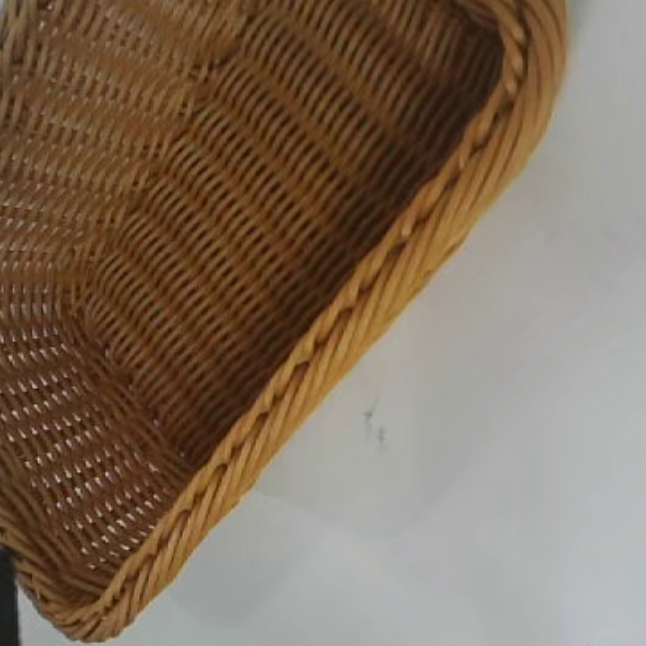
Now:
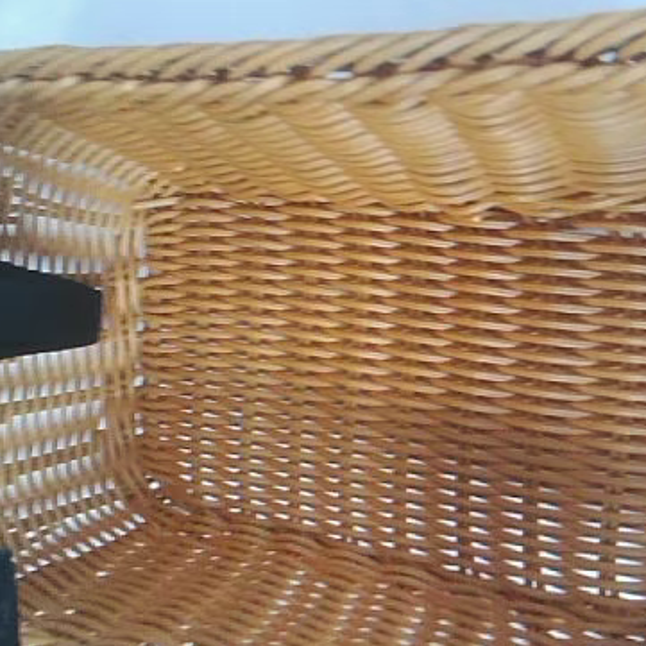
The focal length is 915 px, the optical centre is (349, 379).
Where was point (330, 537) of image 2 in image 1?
hidden
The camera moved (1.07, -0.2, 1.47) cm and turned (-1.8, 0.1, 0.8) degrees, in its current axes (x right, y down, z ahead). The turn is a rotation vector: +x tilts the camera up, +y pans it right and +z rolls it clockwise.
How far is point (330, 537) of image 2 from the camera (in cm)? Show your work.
Same point in image 1: hidden, so can't triangulate
Depth: about 32.8 cm
